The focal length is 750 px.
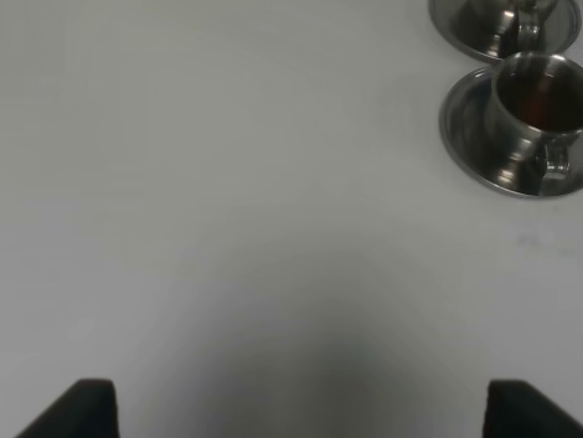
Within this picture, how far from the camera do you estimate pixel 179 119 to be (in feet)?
1.578

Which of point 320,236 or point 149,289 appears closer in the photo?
point 149,289

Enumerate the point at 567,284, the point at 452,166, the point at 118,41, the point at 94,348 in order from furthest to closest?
the point at 118,41
the point at 452,166
the point at 567,284
the point at 94,348

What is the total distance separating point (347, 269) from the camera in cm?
42.9

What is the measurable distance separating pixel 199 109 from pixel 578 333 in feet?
0.869

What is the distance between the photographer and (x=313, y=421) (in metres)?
0.377

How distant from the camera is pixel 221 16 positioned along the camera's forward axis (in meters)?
0.539

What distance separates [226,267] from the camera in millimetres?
423

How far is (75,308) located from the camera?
400mm

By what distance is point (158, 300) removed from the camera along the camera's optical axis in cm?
40.7

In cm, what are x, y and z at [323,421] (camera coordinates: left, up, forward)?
(-1.6, -10.1, 37.7)

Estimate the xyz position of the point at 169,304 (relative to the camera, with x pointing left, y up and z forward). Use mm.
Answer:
(66, -46, 406)

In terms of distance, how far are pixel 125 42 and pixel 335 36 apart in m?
0.146

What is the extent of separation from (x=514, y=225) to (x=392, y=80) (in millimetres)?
133

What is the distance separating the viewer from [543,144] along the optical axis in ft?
1.448

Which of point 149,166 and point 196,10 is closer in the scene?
point 149,166

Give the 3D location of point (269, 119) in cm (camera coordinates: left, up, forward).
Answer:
(1.4, 6.4, 48.8)

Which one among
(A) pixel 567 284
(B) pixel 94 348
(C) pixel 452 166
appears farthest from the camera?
(C) pixel 452 166

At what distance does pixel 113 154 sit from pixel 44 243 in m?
0.073

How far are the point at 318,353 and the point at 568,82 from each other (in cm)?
22.2

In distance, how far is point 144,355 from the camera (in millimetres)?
389

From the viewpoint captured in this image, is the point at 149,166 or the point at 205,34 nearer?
the point at 149,166

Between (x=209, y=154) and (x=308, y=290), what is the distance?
11.2 cm
